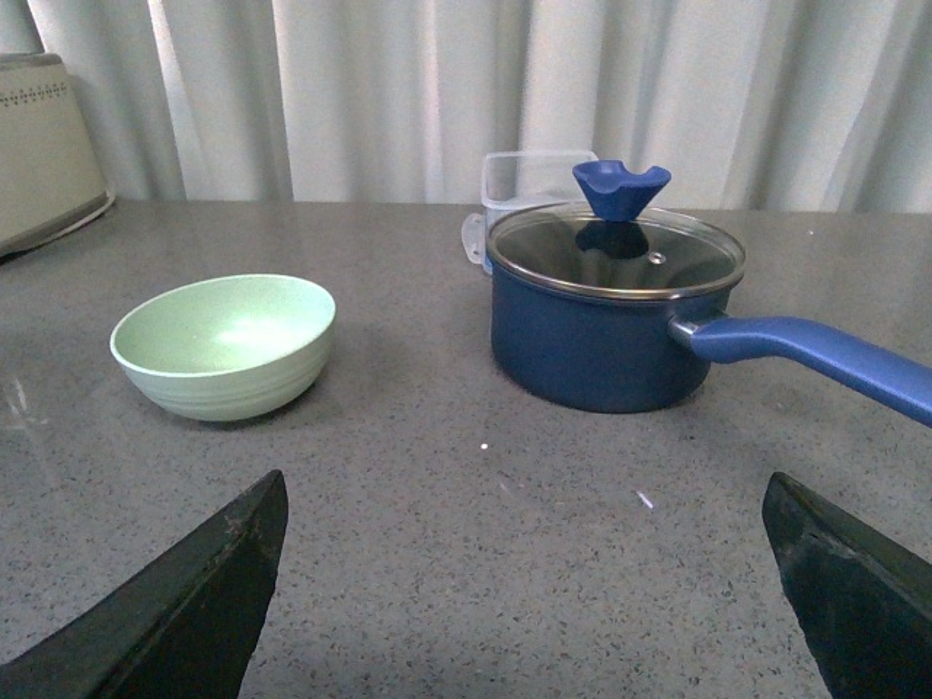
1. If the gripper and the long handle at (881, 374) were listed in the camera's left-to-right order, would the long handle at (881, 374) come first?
no
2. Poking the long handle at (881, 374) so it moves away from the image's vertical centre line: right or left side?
left
